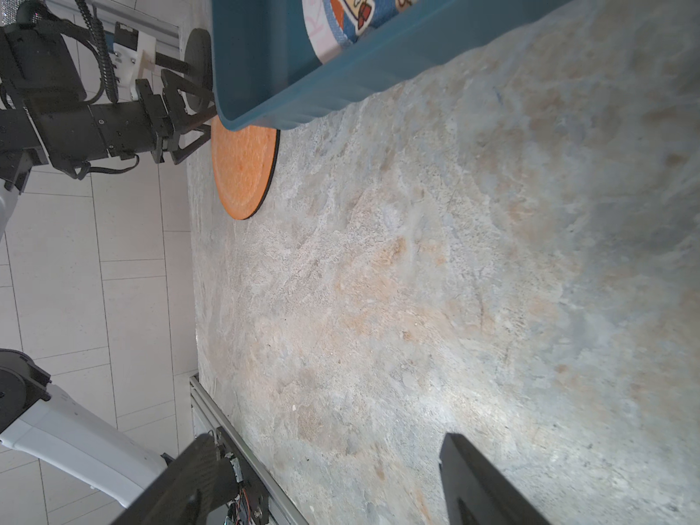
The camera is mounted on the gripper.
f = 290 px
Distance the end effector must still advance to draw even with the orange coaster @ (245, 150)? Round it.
About 14 inches along the axis.
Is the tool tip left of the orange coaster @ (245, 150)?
No.
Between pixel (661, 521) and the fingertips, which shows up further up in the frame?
In the frame, the fingertips appear further up.
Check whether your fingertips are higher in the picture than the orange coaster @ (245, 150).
No.
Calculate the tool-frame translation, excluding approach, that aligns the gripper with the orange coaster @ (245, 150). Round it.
Shift 5 inches left and 2 inches up.
